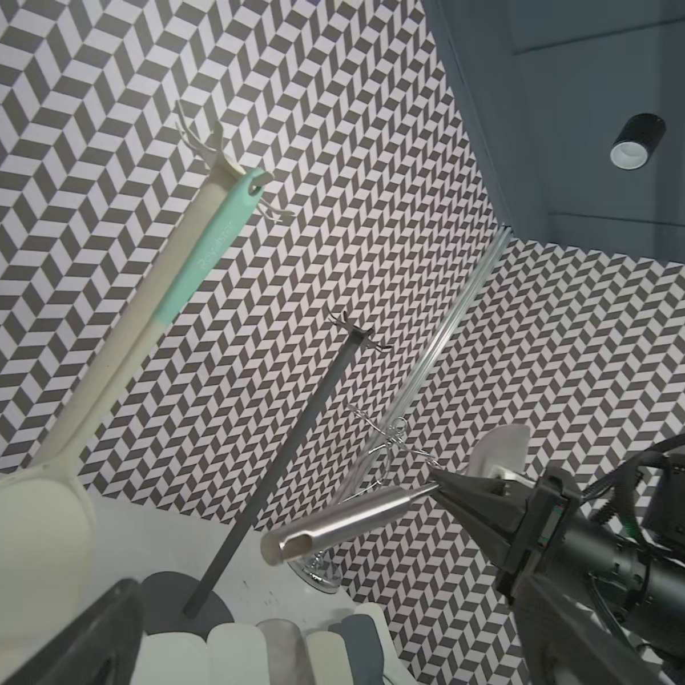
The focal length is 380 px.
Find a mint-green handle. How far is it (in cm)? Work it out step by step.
Location: (230, 217)
Endpoints: (162, 321), (261, 170)
Apparent span = √((261 − 162)² + (321 − 170)²) = 181 px
Actual span ≈ 11.6 cm
Distance from the camera = focal length × actual span ÷ apparent span = 380 × 11.6 ÷ 181 = 24.4 cm
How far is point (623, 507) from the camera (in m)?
0.283
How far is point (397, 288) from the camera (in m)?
0.878
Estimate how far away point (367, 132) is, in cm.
68.0
